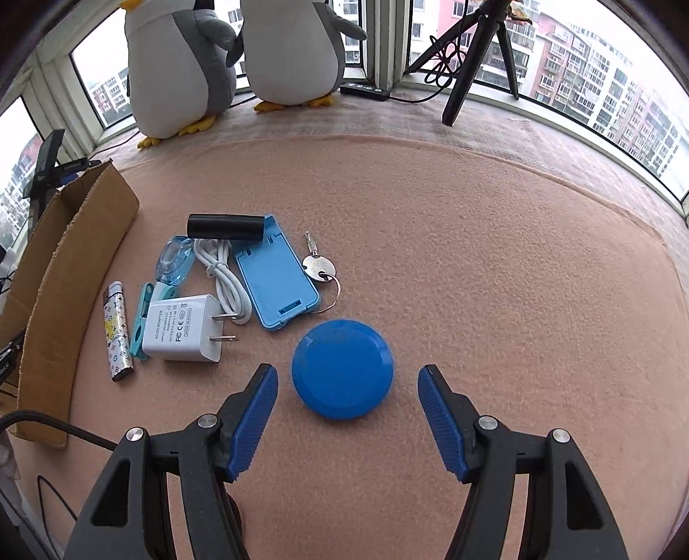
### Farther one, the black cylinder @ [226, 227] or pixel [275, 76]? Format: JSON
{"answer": "pixel [275, 76]"}

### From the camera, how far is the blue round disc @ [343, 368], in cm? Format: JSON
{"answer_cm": 12.1}

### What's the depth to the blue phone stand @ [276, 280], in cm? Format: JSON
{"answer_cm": 15.5}

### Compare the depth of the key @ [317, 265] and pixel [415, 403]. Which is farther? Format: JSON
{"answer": "key @ [317, 265]"}

